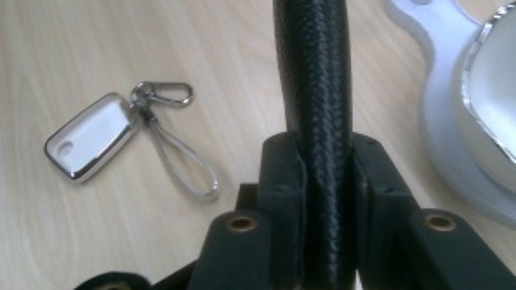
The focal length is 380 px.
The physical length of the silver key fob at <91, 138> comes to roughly 6.7 cm.
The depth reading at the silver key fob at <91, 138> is 27.2 cm.
